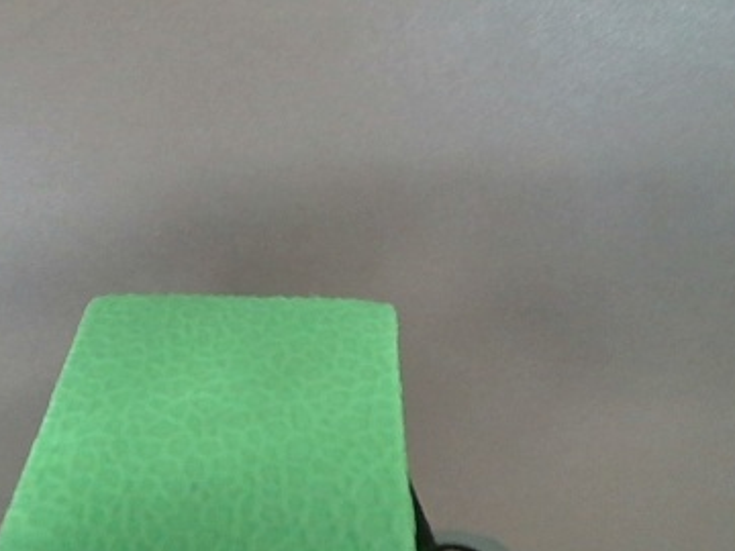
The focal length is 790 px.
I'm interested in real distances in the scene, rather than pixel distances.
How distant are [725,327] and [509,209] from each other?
0.274 ft

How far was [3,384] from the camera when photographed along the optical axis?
314 mm

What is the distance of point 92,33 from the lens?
0.921ft

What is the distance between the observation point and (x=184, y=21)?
277 millimetres

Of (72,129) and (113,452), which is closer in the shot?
(113,452)

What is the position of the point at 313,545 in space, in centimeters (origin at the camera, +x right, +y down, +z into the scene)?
(-0.8, 3.5, 10.8)

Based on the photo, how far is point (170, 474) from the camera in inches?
4.53

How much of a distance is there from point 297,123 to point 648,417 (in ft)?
0.533

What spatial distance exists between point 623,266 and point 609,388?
0.044 meters

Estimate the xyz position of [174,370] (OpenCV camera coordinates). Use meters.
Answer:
(-0.033, 0.016, 0.133)

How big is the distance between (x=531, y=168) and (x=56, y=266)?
0.603ft

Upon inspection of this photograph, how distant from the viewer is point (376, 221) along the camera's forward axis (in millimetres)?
289

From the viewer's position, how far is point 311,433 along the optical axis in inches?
4.89

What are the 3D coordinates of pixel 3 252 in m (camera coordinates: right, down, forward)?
(-0.145, -0.009, 0.302)

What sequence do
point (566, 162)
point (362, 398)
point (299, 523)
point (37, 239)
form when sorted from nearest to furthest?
1. point (299, 523)
2. point (362, 398)
3. point (566, 162)
4. point (37, 239)

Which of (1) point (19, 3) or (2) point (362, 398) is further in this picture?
(1) point (19, 3)

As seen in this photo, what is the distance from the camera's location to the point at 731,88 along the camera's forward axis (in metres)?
0.270

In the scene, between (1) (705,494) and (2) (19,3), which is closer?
(2) (19,3)

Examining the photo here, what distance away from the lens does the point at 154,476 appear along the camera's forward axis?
4.51 inches

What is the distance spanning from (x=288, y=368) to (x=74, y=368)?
0.120ft

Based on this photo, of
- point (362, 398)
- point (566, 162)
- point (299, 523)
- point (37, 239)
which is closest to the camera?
point (299, 523)

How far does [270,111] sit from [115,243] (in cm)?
8.0

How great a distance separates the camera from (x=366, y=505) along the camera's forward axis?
0.375ft
